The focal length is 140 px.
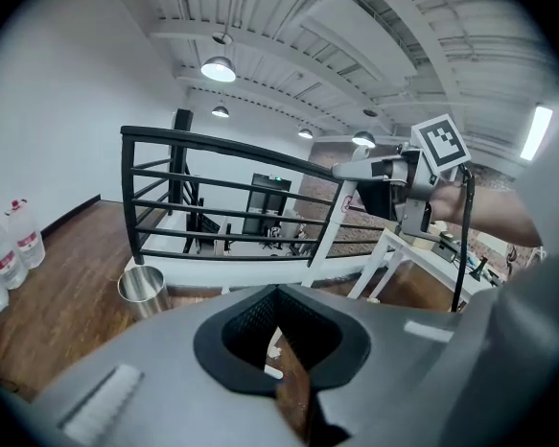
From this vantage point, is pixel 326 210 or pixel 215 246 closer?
pixel 215 246

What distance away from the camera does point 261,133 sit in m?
5.149

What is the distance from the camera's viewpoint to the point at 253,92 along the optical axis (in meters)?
3.007

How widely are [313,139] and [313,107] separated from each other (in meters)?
2.365

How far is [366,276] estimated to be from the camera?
0.873 meters

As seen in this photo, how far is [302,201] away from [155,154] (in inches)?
234.37

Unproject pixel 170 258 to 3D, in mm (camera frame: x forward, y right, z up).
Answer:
(932, -831, -278)

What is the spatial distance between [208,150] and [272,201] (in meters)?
6.511

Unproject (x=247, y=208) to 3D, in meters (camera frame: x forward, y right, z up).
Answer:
(6.590, -1.470, 0.690)

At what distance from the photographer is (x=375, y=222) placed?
11.740 feet

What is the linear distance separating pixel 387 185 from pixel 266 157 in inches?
27.21

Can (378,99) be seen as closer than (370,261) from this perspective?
No

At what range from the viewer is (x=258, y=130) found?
16.572 feet

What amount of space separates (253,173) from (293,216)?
2.740 metres

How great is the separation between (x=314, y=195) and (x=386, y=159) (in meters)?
6.194

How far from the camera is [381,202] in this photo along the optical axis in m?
0.212

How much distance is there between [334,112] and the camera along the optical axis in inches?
144.78

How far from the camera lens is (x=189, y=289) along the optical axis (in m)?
0.878

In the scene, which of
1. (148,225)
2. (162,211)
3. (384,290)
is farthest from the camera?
(384,290)

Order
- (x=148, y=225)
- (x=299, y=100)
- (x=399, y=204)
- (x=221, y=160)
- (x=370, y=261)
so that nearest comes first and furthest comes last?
(x=399, y=204) < (x=370, y=261) < (x=148, y=225) < (x=299, y=100) < (x=221, y=160)

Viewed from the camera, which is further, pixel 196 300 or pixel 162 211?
pixel 162 211

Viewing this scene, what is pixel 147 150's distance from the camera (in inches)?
91.83

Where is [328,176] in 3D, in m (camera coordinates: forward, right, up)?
(0.959, 0.344, 0.323)
